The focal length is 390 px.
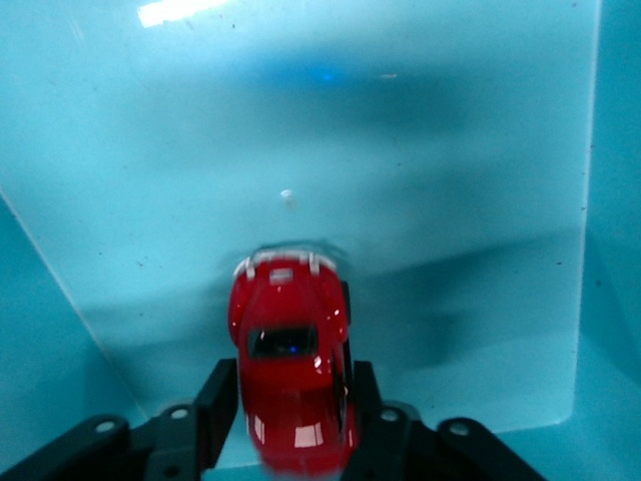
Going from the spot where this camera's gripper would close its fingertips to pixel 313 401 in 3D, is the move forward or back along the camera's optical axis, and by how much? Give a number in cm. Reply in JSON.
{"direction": "back", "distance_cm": 2.5}

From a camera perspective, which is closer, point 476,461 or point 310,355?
point 476,461

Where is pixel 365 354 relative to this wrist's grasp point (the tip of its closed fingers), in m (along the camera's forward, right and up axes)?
(0.024, 0.031, 0.005)

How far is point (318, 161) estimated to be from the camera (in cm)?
14.8

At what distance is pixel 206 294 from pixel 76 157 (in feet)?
0.247

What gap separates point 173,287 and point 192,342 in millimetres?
32

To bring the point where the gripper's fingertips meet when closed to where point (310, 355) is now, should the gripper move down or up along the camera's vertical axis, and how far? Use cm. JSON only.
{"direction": "up", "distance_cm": 2.0}

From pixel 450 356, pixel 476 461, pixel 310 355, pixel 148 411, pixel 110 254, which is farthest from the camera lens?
pixel 148 411

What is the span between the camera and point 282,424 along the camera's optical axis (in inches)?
5.49

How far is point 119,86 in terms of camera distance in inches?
5.39

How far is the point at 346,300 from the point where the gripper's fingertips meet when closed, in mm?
41

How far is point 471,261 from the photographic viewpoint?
164 millimetres

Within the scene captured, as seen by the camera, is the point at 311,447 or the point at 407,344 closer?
the point at 311,447

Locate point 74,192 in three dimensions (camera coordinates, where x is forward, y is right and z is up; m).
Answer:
(0.155, -0.100, 0.020)

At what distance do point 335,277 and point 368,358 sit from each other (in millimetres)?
56

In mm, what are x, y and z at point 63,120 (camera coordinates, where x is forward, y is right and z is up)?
(142, -96, 45)

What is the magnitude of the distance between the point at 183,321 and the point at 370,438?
112 mm

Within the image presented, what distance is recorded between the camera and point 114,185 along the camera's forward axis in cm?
15.3

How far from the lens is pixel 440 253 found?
16.3 centimetres

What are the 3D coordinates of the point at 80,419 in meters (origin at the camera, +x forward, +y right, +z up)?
(0.171, -0.108, -0.079)

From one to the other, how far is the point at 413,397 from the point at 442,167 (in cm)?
12.0

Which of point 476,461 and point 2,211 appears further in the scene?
point 2,211

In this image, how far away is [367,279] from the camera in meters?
0.169

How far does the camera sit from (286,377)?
13.8 centimetres

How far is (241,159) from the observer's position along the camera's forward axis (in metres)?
0.148

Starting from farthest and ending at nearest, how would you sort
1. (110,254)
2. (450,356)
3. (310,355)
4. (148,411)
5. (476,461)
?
(148,411) → (450,356) → (110,254) → (310,355) → (476,461)

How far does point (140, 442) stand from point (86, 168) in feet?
0.339
